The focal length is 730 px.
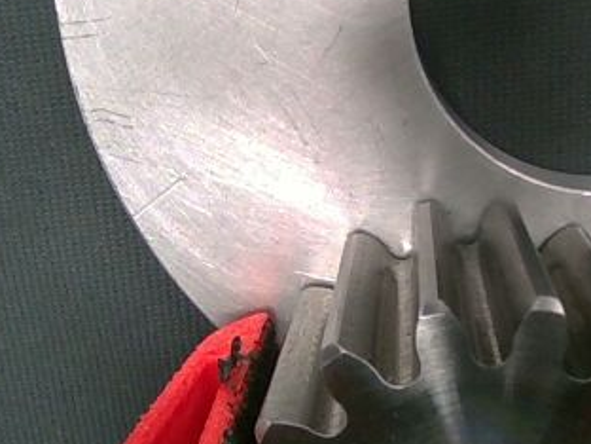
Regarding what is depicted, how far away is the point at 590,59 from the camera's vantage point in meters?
0.09

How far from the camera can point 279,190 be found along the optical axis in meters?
0.10

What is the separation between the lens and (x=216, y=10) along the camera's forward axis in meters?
0.09

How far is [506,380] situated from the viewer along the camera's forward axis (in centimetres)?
6.8

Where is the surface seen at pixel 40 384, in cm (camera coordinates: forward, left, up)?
(12.1, 3.8, -2.4)

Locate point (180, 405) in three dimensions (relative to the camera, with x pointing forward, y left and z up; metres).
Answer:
(0.083, 0.012, -0.019)

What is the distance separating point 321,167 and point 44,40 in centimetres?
4.1

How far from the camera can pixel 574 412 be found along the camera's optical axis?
0.07 meters

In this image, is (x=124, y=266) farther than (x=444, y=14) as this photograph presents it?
Yes

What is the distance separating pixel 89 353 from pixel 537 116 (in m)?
0.07

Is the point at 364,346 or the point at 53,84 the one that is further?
the point at 53,84

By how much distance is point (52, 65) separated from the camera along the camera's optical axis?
0.337 ft

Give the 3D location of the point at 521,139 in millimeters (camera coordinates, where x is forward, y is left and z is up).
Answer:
(95, -30, 11)

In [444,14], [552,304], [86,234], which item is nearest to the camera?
[552,304]

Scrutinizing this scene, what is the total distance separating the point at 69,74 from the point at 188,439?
2.04 inches

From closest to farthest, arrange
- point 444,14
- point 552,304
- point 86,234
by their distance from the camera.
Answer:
point 552,304 < point 444,14 < point 86,234

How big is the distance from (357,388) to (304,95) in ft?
0.13

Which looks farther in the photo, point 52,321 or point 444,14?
point 52,321

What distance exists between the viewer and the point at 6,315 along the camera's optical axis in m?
0.12

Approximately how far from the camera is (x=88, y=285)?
0.373ft

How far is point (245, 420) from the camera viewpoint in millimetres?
83

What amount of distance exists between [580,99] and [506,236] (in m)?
0.02

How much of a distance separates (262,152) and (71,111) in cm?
2.9
